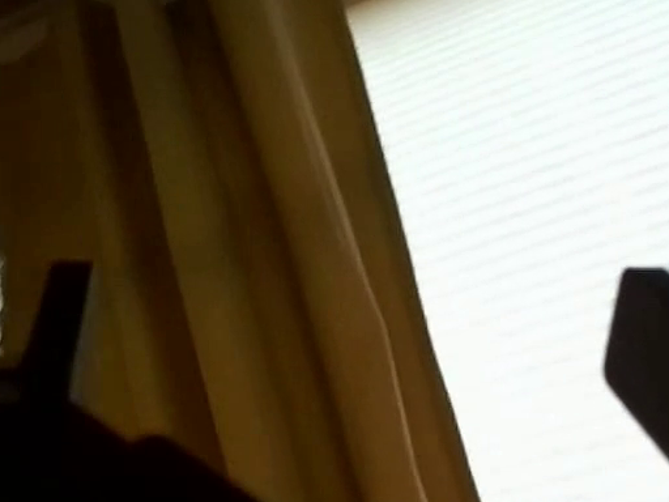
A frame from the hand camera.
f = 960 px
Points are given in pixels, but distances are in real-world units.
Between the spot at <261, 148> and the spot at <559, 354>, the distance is 39.7 centimeters.
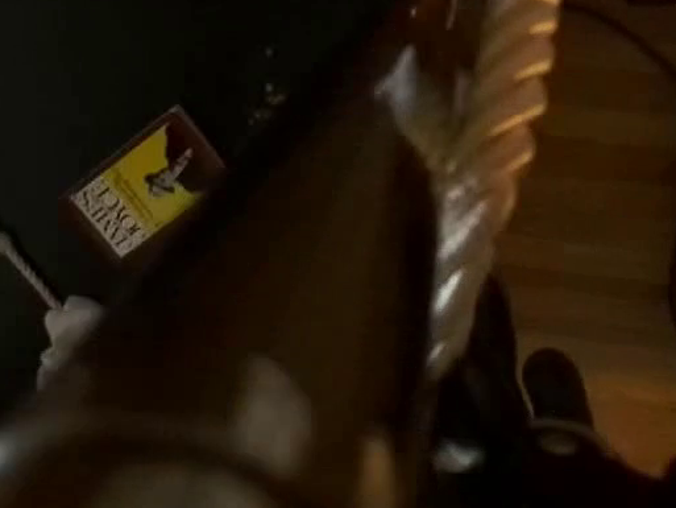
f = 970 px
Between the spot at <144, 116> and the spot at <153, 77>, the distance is 4.7 centimeters.
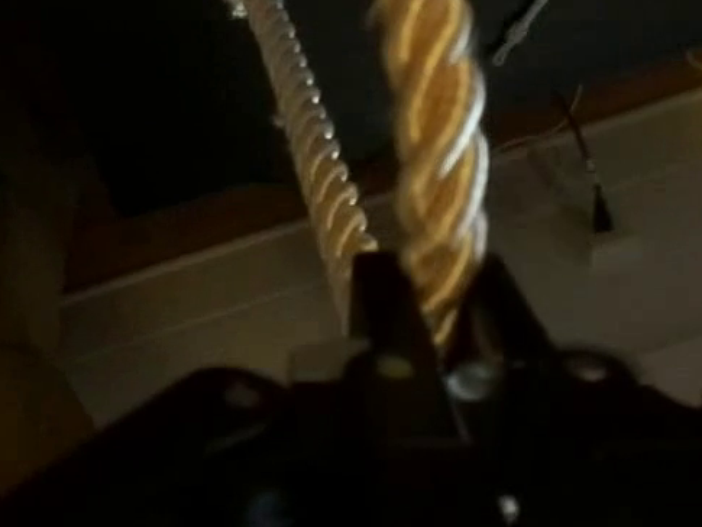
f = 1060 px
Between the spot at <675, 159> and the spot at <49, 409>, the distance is 113.6 centimeters.
